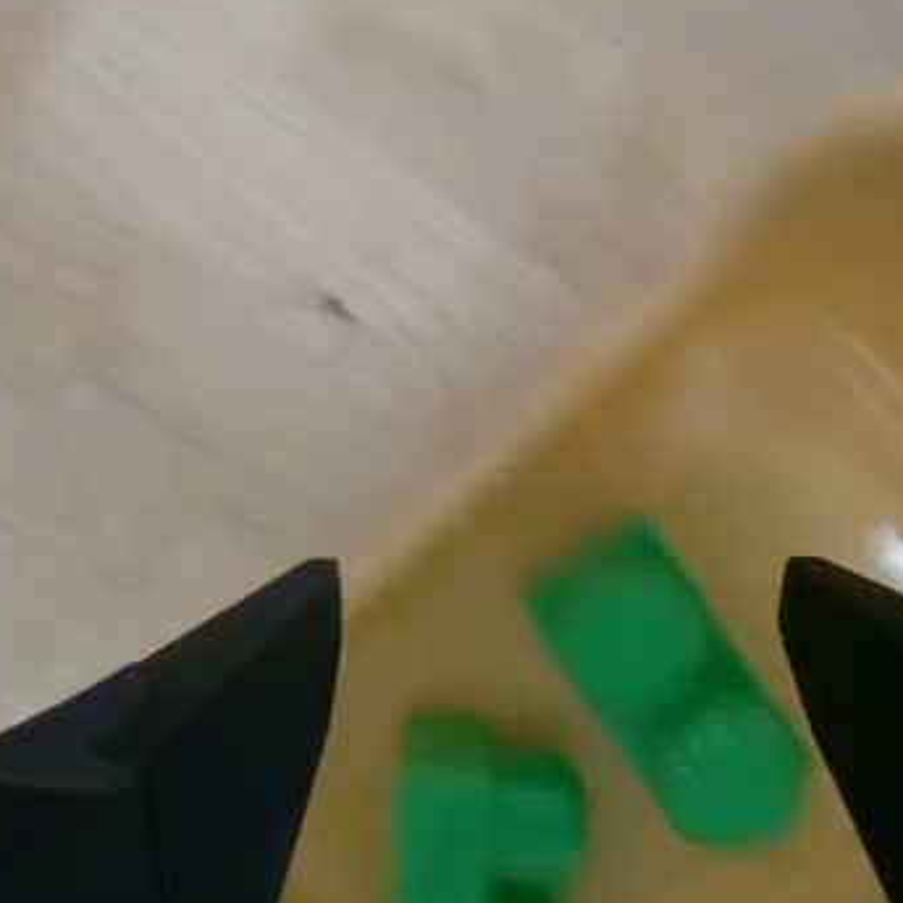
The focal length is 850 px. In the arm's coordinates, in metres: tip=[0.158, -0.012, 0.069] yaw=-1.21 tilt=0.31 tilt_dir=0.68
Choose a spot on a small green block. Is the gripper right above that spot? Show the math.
Small green block: pixel (652, 665)
Going straight down, the gripper lands at: (564, 511)
Gap right in the image ≈ 0.016 m
Gap up in the image ≈ -0.023 m
Image right, in the arm's axes = (cos(yaw), sin(yaw)) = (cos(-1.21), sin(-1.21)) = (0.353, -0.936)
Image up, in the arm's axes = (-sin(yaw), cos(yaw)) = (0.936, 0.353)
Move = gap right × image right + gap up × image up = 0.016 × (0.353, -0.936) + (-0.023) × (0.936, 0.353) = (-0.016, -0.023) m
New position = tip + move = (0.158, -0.012) + (-0.016, -0.023) = (0.142, -0.035) m
Length of the move = √((-0.016)² + (-0.023)²) = 0.028 m
Lined up (within 0.02 m)? 0.028 ≥ 0.02, so no
